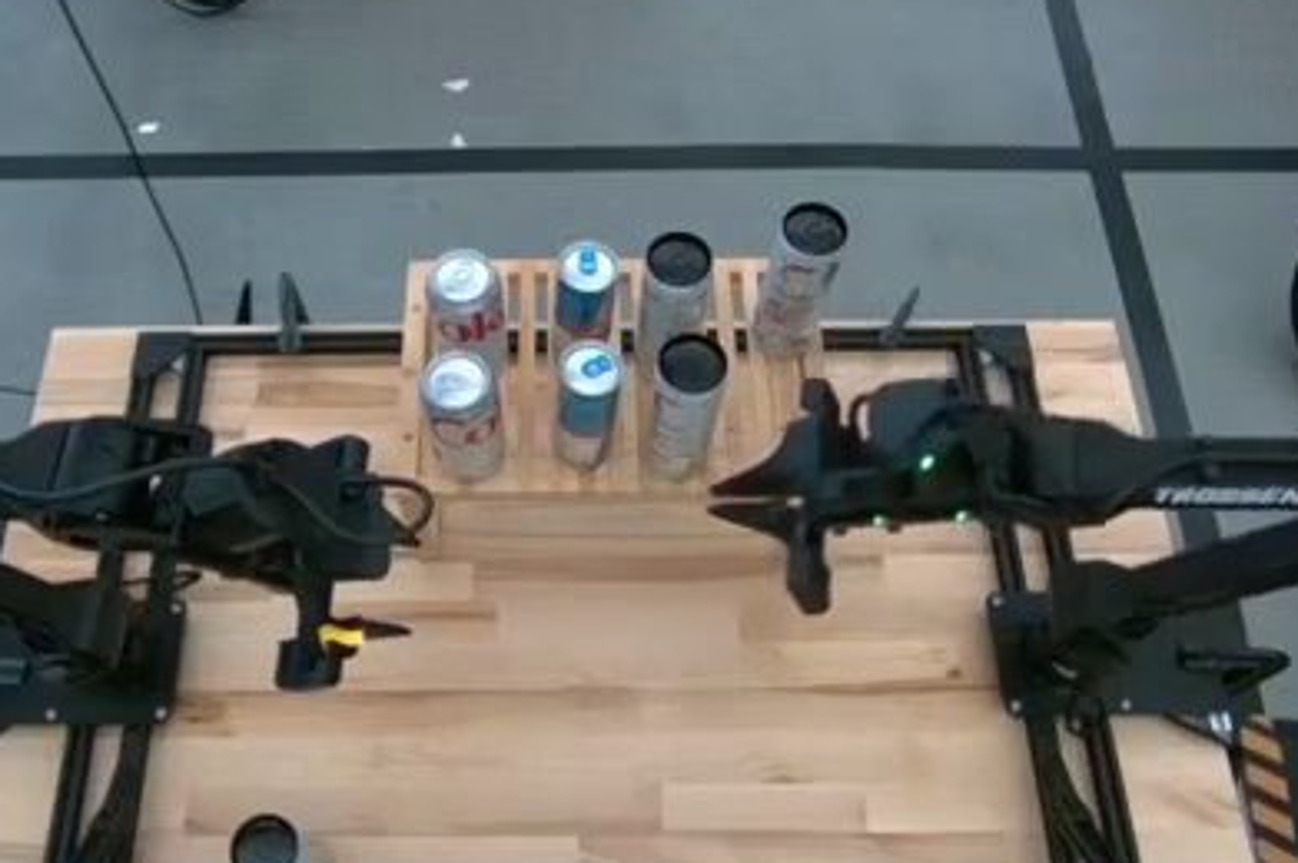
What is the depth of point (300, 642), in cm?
71.6
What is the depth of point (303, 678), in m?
0.702
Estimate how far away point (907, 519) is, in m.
0.772
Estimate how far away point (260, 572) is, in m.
0.699
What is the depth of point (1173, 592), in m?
0.847
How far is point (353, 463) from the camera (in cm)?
75.3
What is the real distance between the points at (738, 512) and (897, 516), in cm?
12.2
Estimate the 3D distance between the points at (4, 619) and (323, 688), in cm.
32.6
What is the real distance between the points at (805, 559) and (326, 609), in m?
0.339
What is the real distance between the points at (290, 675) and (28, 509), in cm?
19.6
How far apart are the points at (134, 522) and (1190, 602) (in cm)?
79.0
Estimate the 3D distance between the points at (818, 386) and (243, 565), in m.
0.446
